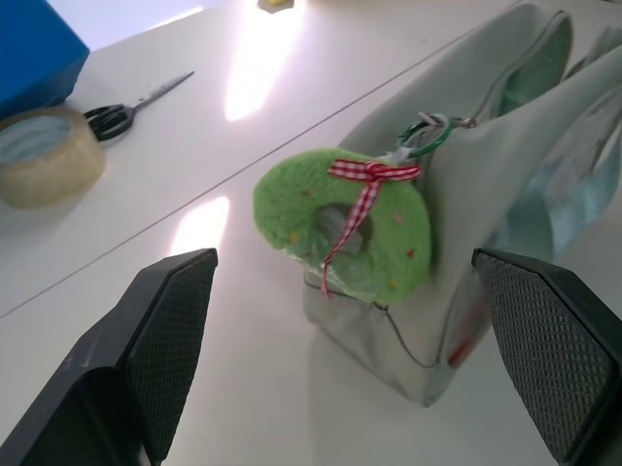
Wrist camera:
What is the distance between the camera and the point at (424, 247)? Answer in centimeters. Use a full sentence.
In camera coordinates, the point at (424, 247) has a depth of 14.5 cm.
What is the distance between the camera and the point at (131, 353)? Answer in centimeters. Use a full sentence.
In camera coordinates, the point at (131, 353) has a depth of 6.0 cm.
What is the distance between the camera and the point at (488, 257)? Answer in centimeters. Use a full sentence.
In camera coordinates, the point at (488, 257) has a depth of 10.0 cm.
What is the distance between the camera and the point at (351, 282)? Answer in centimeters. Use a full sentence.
In camera coordinates, the point at (351, 282) has a depth of 15.9 cm.
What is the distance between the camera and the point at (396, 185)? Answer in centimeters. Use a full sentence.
In camera coordinates, the point at (396, 185) has a depth of 13.9 cm.
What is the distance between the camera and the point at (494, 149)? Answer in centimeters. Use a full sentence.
In camera coordinates, the point at (494, 149) has a depth of 13.7 cm.
